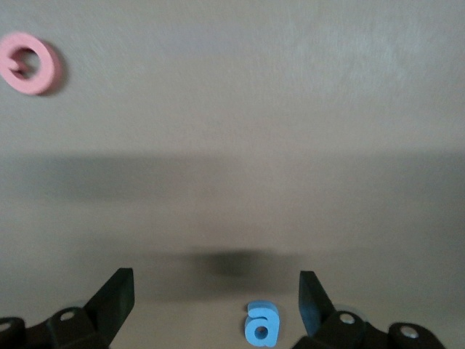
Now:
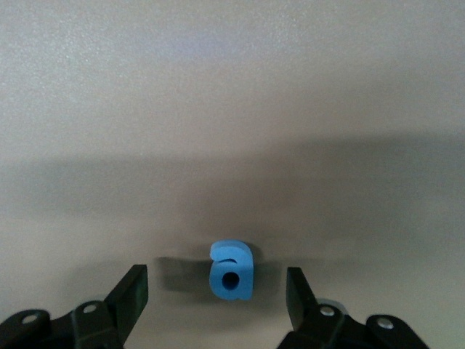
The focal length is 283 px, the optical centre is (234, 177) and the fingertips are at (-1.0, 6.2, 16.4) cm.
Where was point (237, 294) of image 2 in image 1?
[265, 342]
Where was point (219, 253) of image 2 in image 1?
[254, 312]
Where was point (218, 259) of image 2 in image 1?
[253, 316]
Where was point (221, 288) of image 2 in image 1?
[253, 337]
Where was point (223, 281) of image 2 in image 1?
[255, 332]
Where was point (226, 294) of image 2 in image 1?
[256, 342]
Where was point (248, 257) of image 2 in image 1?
[277, 315]
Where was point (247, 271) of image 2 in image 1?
[275, 326]
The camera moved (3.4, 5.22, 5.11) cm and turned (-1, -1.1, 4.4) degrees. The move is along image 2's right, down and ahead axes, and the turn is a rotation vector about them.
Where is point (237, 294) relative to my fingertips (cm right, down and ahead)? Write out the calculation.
Same point in image 1: (265, 342)
Lens distortion: small
Corrected for the turn = (265, 342) rotated by (1, 1.1, -4.4) degrees = (282, 333)
Shift in x = 282 - 237 = 45 px
Pixels from centre = 282 - 234 = 48 px
Depth = (focal length * move right - pixels from centre * move ahead) / shift = (283 * 3.4 - 48 * 5.11) / 45 = (962.2 - 245.28) / 45 = 716.92 / 45 = 15.9 cm
Right of the camera = (x - centre x) * depth / focal length = (237 - 234) * 15.9 / 283 = 0.2 cm
Down from the camera = (y - centre y) * depth / focal length = (294 - 177) * 15.9 / 283 = 6.6 cm
From the fingertips = (right, down, depth) - fingertips = (0.2, 6.6, 15.9) - (-1.0, 6.2, 16.4) = (1.2, 0.4, -0.5) cm
Between the fingers? yes
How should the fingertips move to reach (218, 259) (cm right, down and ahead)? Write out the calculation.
Same point in image 1: (253, 316)
Lens distortion: small
Corrected for the turn = (253, 316) rotated by (1, 1.1, -4.4) degrees = (269, 308)
Shift in x = 269 - 218 = 51 px
Pixels from centre = 269 - 234 = 35 px
Depth = (focal length * move right - pixels from centre * move ahead) / shift = (283 * 3.4 - 35 * 5.11) / 51 = (962.2 - 178.85) / 51 = 783.35 / 51 = 15.4 cm
Right of the camera = (x - centre x) * depth / focal length = (218 - 234) * 15.4 / 283 = -0.9 cm
Down from the camera = (y - centre y) * depth / focal length = (259 - 177) * 15.4 / 283 = 4.5 cm
From the fingertips = (right, down, depth) - fingertips = (-0.9, 4.5, 15.4) - (-1.0, 6.2, 16.4) = (0.1, -1.7, -1.0) cm
Between the fingers? no
